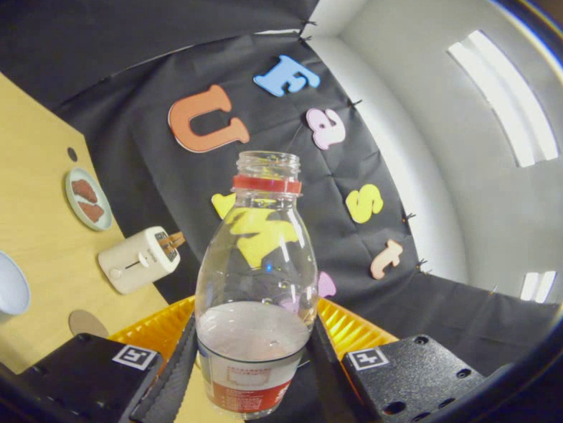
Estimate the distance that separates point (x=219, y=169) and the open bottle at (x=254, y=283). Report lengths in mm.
818 mm.
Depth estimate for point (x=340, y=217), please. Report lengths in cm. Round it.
107 cm.
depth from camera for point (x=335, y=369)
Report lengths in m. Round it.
0.07 m.
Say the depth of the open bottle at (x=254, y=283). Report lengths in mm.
92 mm.
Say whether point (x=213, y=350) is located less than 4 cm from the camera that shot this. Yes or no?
No.
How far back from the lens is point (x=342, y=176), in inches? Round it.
43 in.
